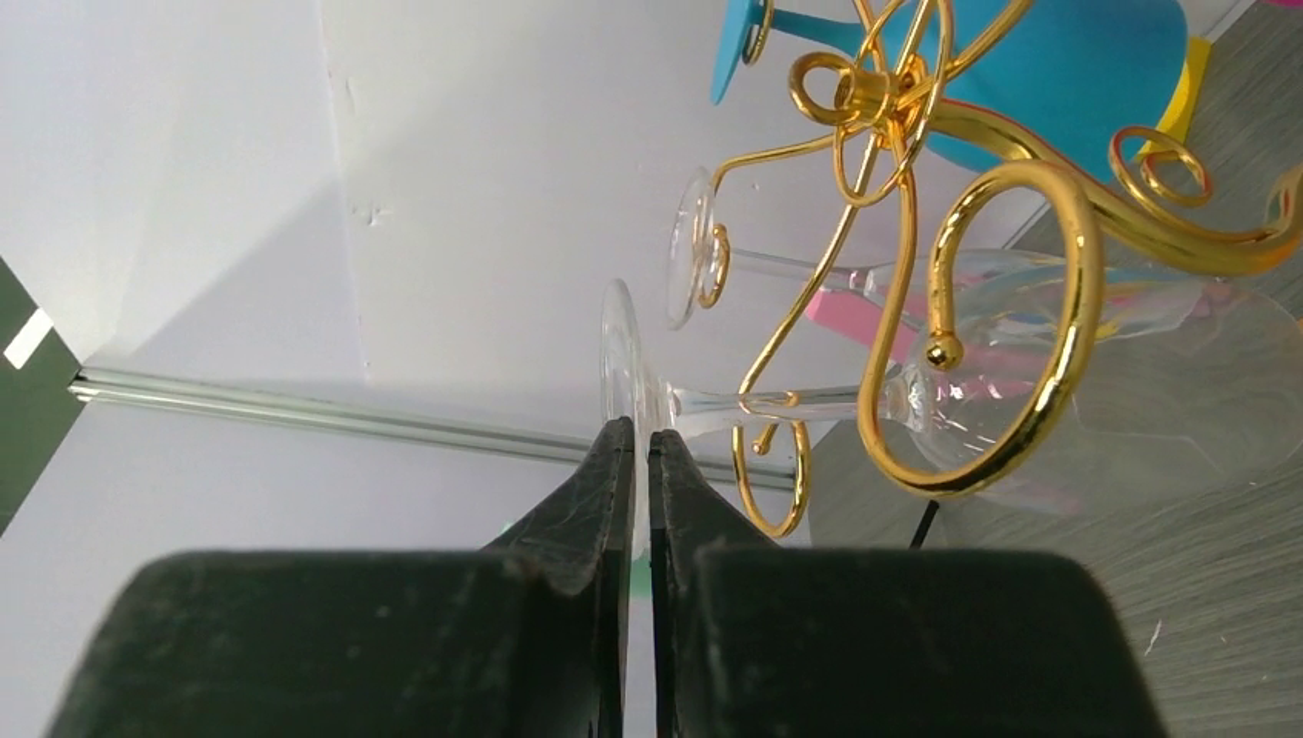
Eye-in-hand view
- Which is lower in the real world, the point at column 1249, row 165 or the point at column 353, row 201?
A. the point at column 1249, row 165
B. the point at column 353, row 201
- A
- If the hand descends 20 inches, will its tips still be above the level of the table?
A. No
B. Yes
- A
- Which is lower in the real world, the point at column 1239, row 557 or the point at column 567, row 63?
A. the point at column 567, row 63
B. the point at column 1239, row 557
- B
